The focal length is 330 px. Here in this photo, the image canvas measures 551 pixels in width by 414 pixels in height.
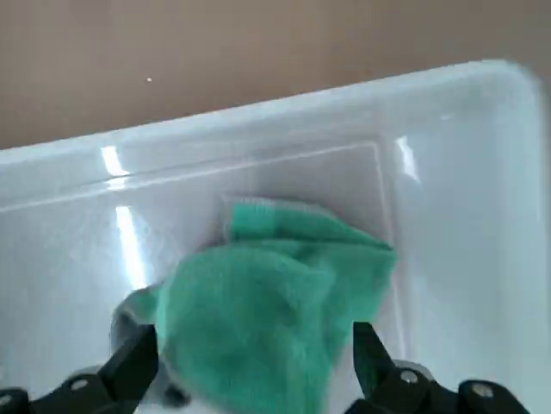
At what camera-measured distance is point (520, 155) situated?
19.7 cm

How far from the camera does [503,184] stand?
7.85 inches

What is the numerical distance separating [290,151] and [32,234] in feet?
0.525

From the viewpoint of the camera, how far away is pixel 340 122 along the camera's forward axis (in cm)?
19.0

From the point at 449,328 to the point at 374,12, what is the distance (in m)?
0.197

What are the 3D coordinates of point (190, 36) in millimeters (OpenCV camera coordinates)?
(-47, -94, 182)

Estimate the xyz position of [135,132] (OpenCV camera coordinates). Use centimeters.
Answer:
(-8.0, -4.3, 18.8)

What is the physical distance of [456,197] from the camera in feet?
0.656

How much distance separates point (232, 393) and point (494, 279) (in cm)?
17.4

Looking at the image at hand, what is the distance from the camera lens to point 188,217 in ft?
0.643

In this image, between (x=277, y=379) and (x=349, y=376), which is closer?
(x=277, y=379)

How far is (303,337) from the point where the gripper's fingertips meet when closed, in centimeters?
2.3

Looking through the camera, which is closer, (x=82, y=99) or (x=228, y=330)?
(x=228, y=330)

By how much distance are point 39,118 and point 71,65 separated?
0.116ft

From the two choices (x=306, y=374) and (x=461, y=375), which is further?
(x=461, y=375)

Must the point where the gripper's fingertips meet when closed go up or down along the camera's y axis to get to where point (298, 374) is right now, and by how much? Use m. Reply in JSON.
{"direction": "down", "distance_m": 0.024}

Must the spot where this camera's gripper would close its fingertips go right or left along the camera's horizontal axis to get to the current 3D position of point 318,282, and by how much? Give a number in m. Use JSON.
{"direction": "right", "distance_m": 0.030}

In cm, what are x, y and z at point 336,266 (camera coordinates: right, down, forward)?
(3.1, 3.0, 17.4)

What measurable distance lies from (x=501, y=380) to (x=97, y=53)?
1.060 ft

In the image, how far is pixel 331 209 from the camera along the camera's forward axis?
0.648 ft

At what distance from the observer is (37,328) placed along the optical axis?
8.09 inches

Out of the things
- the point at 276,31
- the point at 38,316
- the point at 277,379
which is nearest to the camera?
the point at 277,379

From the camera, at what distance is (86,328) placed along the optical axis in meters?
0.206

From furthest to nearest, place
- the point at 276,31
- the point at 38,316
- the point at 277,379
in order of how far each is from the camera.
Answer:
the point at 38,316
the point at 276,31
the point at 277,379

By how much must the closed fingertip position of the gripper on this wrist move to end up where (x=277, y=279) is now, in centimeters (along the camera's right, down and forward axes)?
(0.9, -2.0, 0.6)

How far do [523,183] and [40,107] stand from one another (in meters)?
0.286

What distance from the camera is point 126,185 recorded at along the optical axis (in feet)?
0.632
